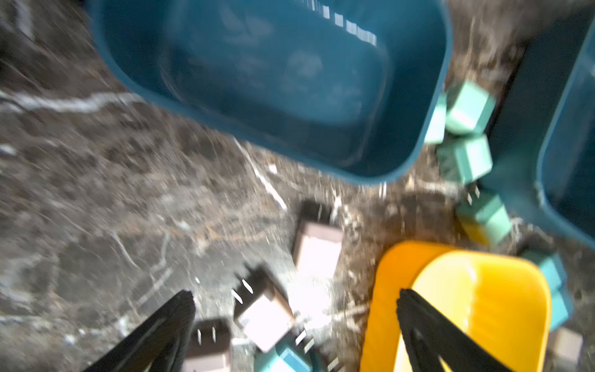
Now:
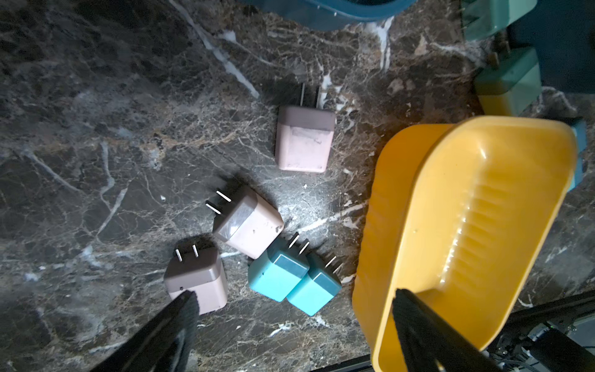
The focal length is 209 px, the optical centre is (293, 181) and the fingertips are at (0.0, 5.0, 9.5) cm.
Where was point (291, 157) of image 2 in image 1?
[306, 260]
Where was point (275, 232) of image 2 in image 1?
[285, 327]
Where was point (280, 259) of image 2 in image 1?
[287, 356]
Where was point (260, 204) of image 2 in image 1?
[276, 298]
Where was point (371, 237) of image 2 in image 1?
[371, 344]
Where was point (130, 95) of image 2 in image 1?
[196, 200]
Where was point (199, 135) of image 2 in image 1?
[237, 233]
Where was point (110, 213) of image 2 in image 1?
[152, 288]
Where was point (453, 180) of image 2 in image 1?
[448, 295]
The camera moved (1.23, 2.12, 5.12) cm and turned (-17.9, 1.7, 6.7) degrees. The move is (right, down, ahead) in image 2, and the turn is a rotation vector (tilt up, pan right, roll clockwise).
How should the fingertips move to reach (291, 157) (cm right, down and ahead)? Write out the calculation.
Same point in image 1: (306, 260)
Lens distortion: small, but non-square pixels can throw off triangulation
Depth by eye ≈ 15.6 cm
Right of the camera = (x − centre x) × depth ÷ focal length = (291 − 293) × 15.6 ÷ 209 = -0.1 cm
Down from the camera = (y − centre y) × depth ÷ focal length = (157 − 181) × 15.6 ÷ 209 = -1.8 cm
From the fingertips = (right, down, depth) − fingertips = (-0.1, -1.8, 15.6) − (0.0, 5.0, 9.5) = (-0.1, -6.8, 6.1) cm
If I closed now, would that point be between the fingertips? no
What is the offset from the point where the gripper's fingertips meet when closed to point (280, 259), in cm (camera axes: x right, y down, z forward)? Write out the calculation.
Same point in image 1: (287, 356)
Lens distortion: small, but non-square pixels can throw off triangulation
Depth by eye ≈ 18.0 cm
Right of the camera ≈ -1.1 cm
Down from the camera ≈ 6.3 cm
From the fingertips = (right, down, depth) − fingertips = (-1.1, 6.3, 18.0) − (0.0, 5.0, 9.5) = (-1.1, 1.3, 8.5) cm
If I closed now, would that point be between the fingertips? no
